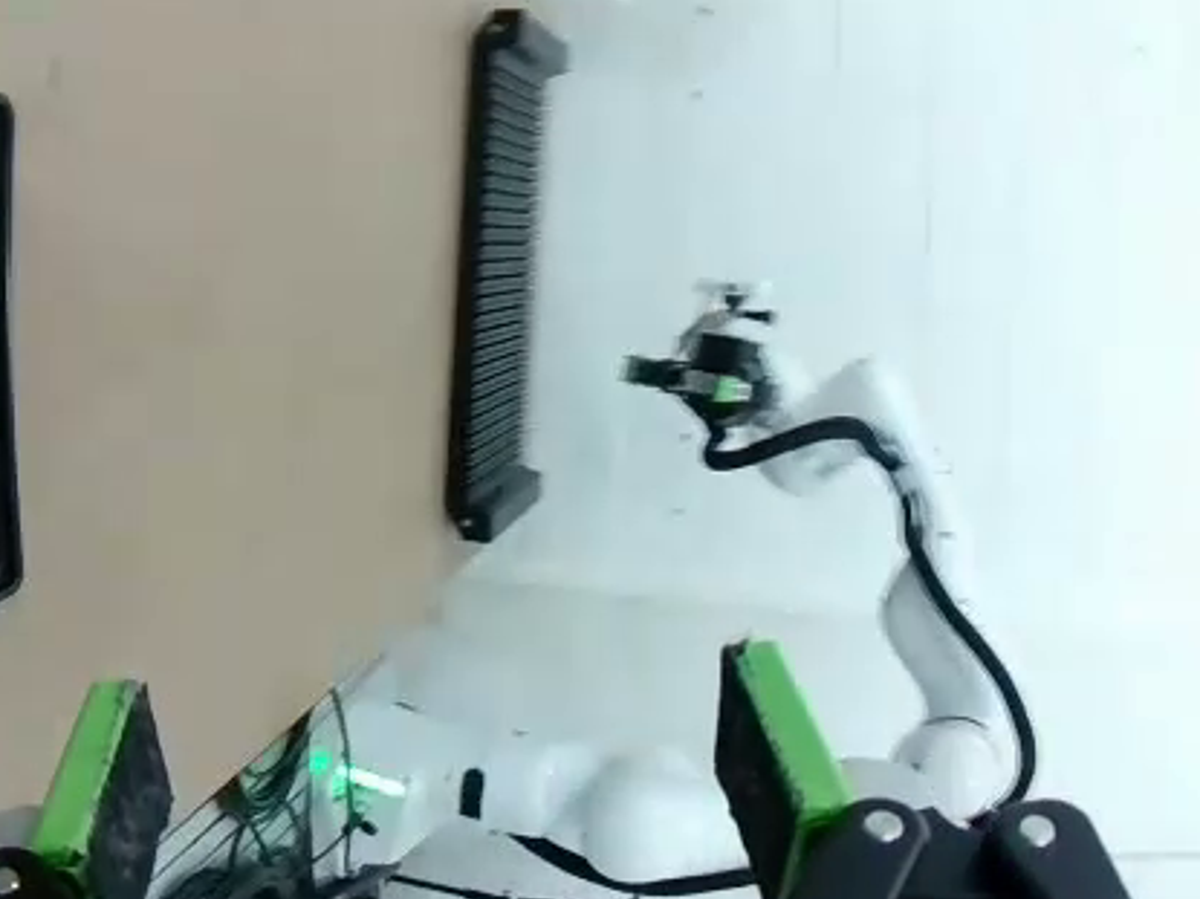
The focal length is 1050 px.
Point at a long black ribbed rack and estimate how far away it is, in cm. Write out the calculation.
Pixel: (519, 56)
Endpoints: (489, 539), (521, 11)
Size in the image = sqrt((521 - 489)**2 + (539 - 11)**2) = 529 px
Actual size ~ 47.4 cm
Depth = focal length * actual size / size in the image = 1050 * 47.4 / 529 = 94.1 cm
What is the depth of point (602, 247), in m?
2.111
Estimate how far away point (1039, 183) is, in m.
1.818
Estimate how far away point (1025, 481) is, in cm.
185.6
